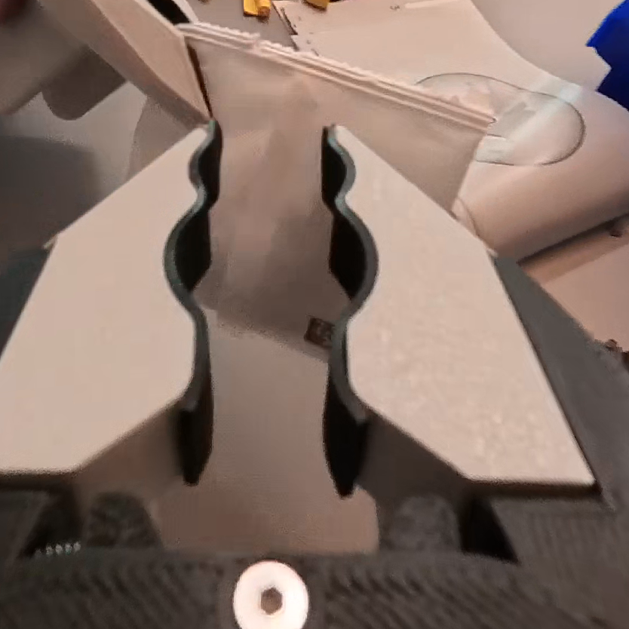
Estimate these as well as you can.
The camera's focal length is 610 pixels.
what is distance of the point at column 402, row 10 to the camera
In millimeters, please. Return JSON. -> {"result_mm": 339}
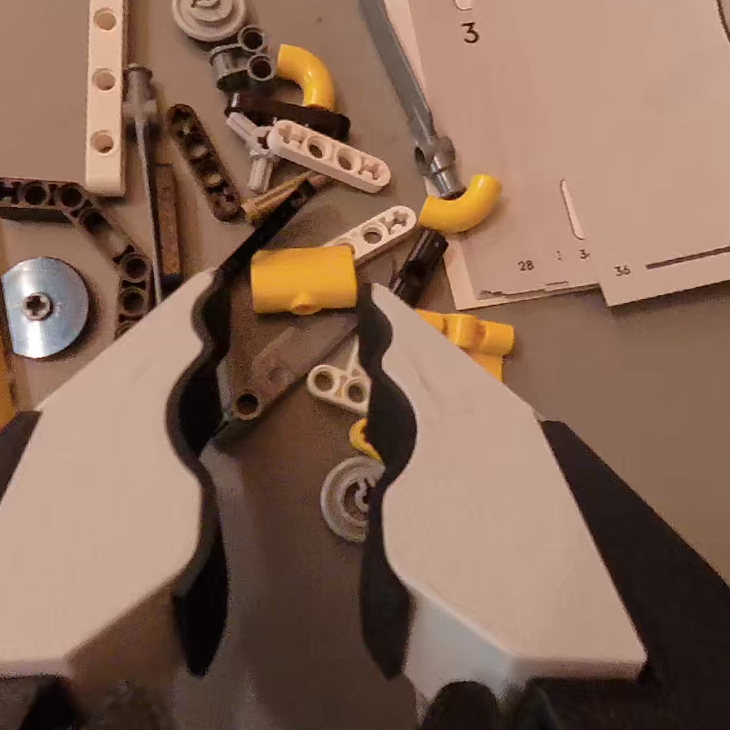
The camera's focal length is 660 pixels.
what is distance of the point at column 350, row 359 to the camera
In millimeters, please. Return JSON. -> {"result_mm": 157}
